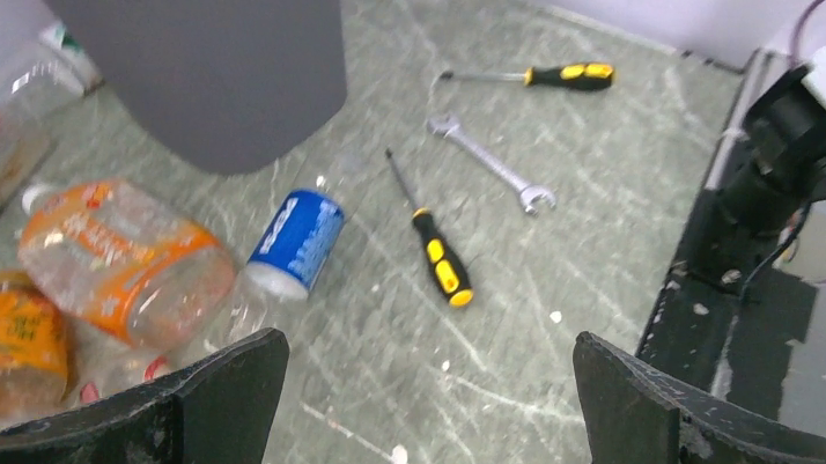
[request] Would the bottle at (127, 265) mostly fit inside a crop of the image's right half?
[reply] No
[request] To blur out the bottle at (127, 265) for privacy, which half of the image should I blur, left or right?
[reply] Left
